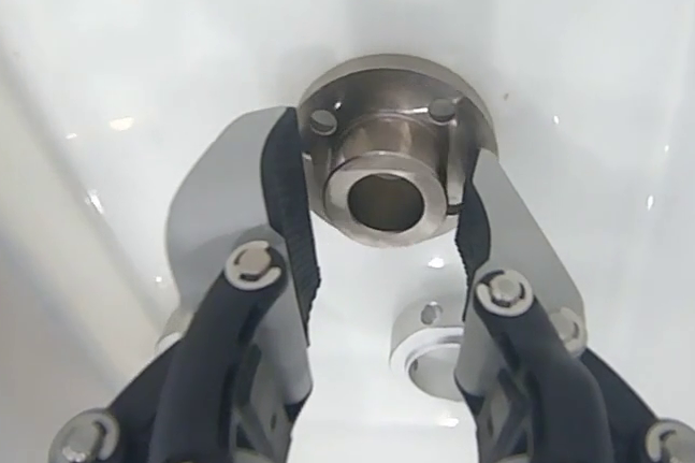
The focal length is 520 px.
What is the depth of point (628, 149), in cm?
13.7
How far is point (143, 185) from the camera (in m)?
0.162
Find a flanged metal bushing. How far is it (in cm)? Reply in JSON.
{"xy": [396, 127], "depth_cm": 12.3}
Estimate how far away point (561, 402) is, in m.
0.070
